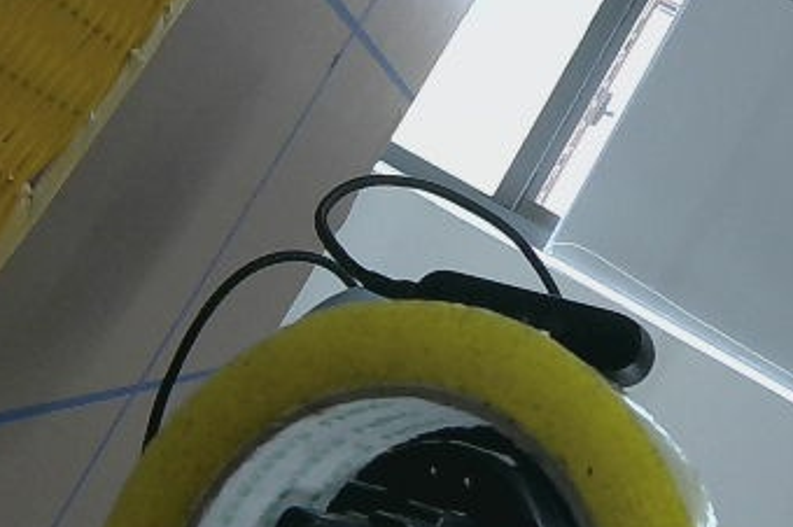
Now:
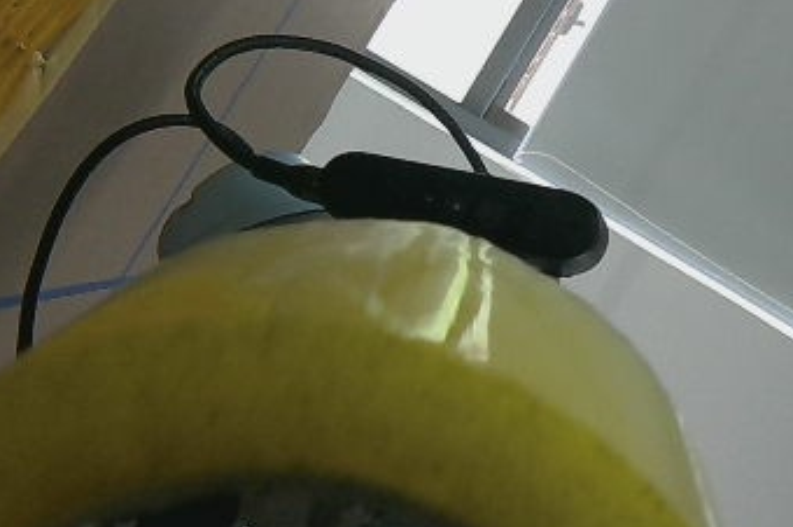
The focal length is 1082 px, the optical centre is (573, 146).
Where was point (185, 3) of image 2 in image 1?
[190, 121]
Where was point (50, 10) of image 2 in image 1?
[37, 143]
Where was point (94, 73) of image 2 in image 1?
[100, 192]
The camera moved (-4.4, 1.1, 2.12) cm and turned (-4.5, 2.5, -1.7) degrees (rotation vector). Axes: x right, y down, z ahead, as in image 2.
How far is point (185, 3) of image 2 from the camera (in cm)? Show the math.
Same point in image 1: (190, 121)
Lens distortion: small
Without the rotation = (190, 121) rotated by (4.5, -2.5, 1.7) degrees = (136, 22)
Parallax in x = 136 - 185 = -49 px
Pixels from centre = 136 - 573 = -437 px
Depth = (focal length · move right - pixels from centre · move ahead) / parallax = (1082 · (-4.4) - (-437) · 2.12) / (-49) = (-4760.8 - (-926.44)) / (-49) = -3834.36 / (-49) = 78.3 cm
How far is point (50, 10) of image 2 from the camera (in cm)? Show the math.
Same point in image 1: (37, 143)
Lens distortion: small
Without the rotation = (37, 143) rotated by (4.5, -2.5, 1.7) degrees = (-24, 40)
Parallax in x = -24 - 50 = -74 px
Pixels from centre = -24 - 573 = -597 px
Depth = (focal length · move right - pixels from centre · move ahead) / parallax = (1082 · (-4.4) - (-597) · 2.12) / (-74) = (-4760.8 - (-1265.64)) / (-74) = -3495.16 / (-74) = 47.2 cm
